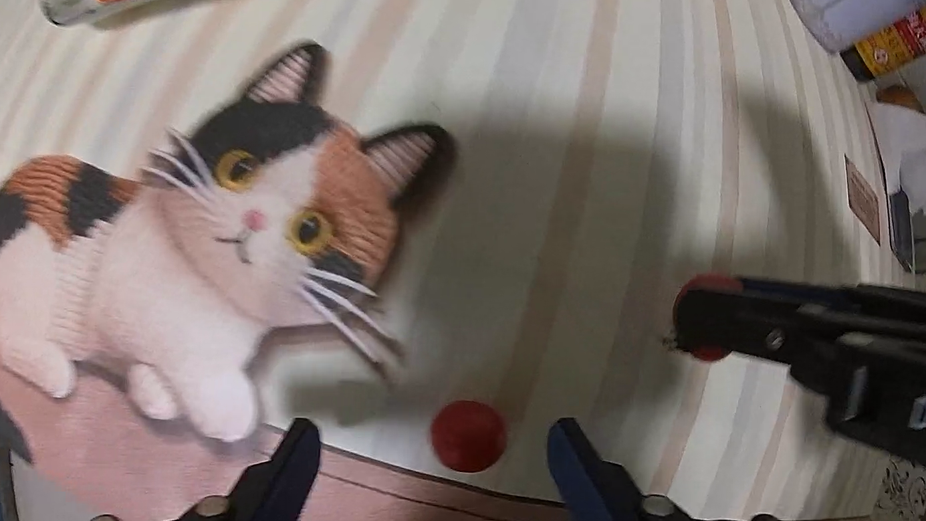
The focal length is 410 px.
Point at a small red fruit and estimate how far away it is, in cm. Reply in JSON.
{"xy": [468, 436], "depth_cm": 12.9}
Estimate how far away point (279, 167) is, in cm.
14.1
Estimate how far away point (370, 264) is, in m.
0.145
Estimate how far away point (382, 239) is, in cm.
14.5
